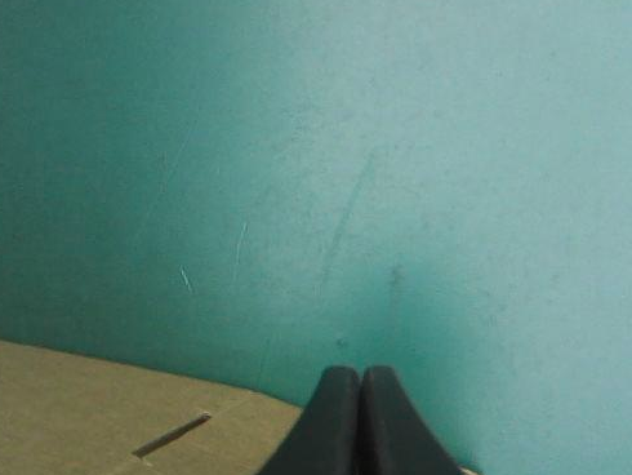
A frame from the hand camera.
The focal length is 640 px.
Prompt: In 3D, how far are the fingertips from the teal-green cover at pixel 521,159? I need it in millimetres.
Response: The fingertips are 184 millimeters from the teal-green cover at pixel 521,159.

